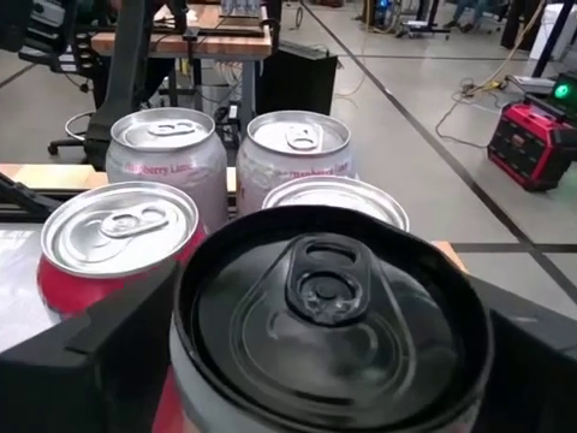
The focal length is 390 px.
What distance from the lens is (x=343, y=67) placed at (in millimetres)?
3987

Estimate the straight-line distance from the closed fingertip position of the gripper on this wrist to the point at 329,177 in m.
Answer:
0.077

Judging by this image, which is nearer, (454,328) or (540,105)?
(454,328)

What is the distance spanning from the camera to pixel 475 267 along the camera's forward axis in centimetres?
164.7

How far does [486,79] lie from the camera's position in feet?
12.194

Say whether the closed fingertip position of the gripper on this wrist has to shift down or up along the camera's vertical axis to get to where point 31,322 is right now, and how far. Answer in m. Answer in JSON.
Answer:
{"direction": "down", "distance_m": 0.111}

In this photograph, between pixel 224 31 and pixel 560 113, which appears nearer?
pixel 224 31

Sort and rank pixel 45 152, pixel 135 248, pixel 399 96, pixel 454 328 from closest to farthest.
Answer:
pixel 454 328, pixel 135 248, pixel 45 152, pixel 399 96

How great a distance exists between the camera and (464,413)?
63 millimetres

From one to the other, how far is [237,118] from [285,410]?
81.25 inches

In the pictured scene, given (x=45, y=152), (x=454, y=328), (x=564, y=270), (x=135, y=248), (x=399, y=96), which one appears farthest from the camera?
(x=399, y=96)

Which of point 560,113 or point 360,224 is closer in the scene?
point 360,224

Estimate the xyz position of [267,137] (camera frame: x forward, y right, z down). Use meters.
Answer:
(0.202, -0.011, -0.041)

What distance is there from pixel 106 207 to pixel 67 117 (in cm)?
290.6

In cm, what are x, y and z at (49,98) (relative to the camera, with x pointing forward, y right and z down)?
(283.4, -183.8, -91.3)

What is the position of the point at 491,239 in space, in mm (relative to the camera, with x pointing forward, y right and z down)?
(1811, 901, 105)

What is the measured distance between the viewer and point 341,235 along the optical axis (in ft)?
0.311

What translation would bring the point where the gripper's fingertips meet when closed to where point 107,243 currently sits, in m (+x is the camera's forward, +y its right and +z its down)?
(0.025, -0.067, -0.009)

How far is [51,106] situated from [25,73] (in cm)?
89.5

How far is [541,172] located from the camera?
6.990ft

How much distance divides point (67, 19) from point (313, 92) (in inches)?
90.05

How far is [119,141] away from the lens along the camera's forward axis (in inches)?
7.71

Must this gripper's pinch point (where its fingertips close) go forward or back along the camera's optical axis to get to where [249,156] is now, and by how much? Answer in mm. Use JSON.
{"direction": "forward", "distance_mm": 88}

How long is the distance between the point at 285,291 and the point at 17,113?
3219 mm

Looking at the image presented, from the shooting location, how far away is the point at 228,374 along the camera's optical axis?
68 millimetres

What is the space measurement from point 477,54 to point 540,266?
3.556m

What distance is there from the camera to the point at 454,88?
3.473 meters
